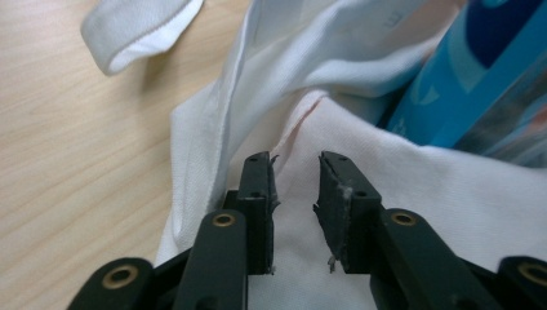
(1) Tell me how far into the scene the spot at (493, 13) sits, measured from the camera.
Solution: Around 7.4 centimeters
(2) Tell me how far into the scene the spot at (173, 36) sits, measured from the camera.
Solution: Around 21.1 centimeters
(3) Tell me how far into the scene the spot at (221, 233) sits, measured from the camera.
Solution: Around 6.5 centimeters
